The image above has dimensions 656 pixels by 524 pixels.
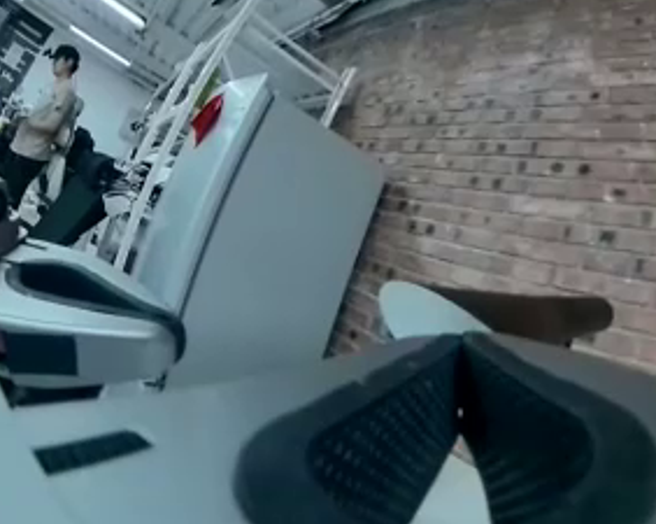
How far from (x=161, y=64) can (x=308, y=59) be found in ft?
19.08

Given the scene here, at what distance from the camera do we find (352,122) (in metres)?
1.67

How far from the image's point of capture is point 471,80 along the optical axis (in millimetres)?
1130

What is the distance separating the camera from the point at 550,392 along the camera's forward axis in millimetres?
69

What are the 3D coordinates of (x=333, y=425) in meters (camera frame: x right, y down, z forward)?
(0.000, 0.030, 0.069)

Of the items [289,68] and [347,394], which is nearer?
[347,394]

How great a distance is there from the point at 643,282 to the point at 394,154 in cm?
100.9

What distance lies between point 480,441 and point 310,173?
102.7 centimetres

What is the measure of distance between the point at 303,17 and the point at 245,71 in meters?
1.11

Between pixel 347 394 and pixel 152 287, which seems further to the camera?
pixel 152 287

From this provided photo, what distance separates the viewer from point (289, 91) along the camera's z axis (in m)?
2.04

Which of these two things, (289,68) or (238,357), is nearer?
(238,357)

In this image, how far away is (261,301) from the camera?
1.11 m

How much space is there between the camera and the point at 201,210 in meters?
0.94

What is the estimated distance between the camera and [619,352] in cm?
62.6

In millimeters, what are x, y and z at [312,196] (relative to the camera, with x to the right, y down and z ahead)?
(-50, -194, 1106)

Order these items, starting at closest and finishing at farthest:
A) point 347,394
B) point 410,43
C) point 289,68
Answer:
point 347,394, point 410,43, point 289,68

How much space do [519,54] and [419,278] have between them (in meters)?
0.88

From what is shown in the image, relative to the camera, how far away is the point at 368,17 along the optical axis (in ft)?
6.38

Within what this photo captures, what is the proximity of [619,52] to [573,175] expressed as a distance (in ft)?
1.48

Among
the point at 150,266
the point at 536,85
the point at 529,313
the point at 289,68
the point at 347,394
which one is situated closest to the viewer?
the point at 347,394

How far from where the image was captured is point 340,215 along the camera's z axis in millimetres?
1184

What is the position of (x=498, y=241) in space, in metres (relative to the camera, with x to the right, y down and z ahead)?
(0.470, -0.040, 0.922)
